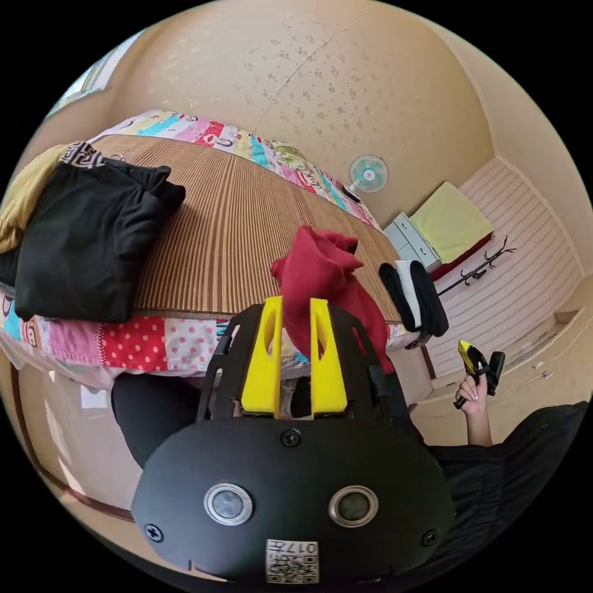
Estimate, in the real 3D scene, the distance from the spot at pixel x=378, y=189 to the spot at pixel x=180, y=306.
around 72.7 in
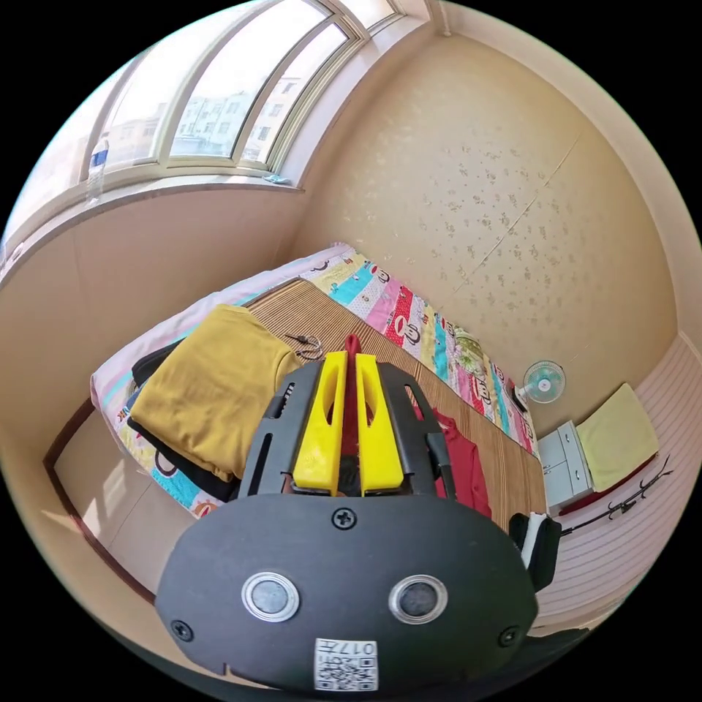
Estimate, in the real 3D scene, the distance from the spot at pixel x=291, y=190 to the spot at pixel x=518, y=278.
around 68.1 in
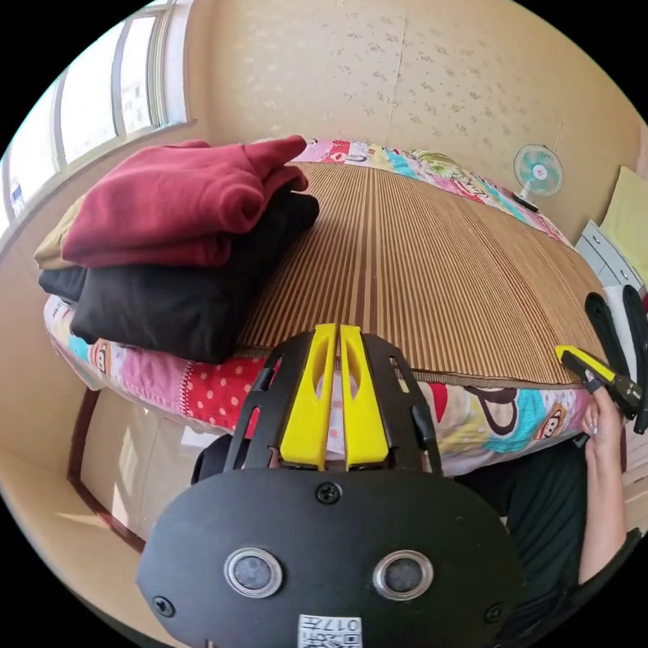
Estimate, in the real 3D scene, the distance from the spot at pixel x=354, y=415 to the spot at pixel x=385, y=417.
around 0.5 in
